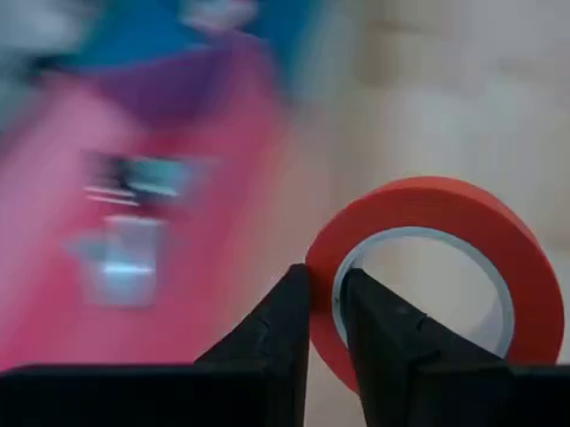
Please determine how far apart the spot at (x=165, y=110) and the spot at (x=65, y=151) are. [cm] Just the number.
9.9
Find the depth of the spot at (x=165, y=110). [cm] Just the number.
31.4
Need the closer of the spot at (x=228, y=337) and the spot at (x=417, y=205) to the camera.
spot at (x=228, y=337)
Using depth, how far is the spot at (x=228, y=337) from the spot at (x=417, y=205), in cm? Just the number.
5.5
